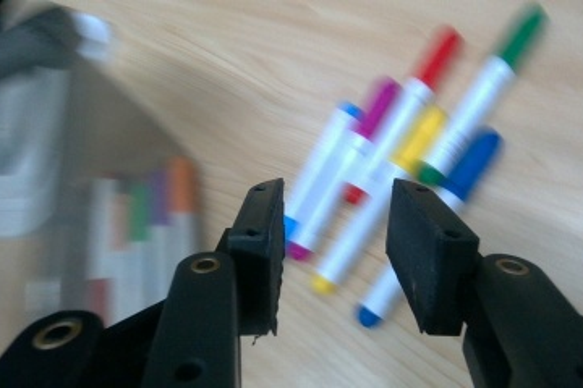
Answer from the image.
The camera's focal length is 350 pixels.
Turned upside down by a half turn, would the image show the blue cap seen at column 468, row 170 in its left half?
yes

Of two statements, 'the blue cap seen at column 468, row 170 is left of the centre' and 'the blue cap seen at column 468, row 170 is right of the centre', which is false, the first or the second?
the first

